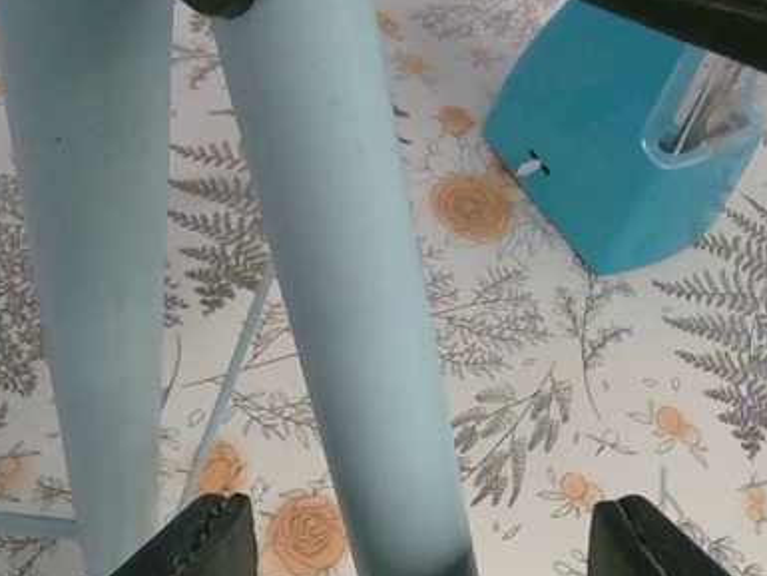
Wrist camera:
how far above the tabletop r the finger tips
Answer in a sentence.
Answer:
The tips are 7.9 inches up.
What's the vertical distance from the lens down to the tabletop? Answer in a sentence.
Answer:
The camera is at 11.6 inches.
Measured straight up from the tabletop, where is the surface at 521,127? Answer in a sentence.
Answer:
Its height is 1.0 inches.
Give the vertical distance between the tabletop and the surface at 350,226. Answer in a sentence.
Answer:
Its height is 9.3 inches.
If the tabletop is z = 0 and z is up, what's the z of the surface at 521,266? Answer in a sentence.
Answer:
Its height is 0.0 inches.
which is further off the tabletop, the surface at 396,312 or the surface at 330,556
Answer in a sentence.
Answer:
It's the surface at 396,312.
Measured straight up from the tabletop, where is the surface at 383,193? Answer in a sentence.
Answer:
It's 9.4 inches up.
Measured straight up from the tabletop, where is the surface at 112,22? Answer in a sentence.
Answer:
It's 8.9 inches up.
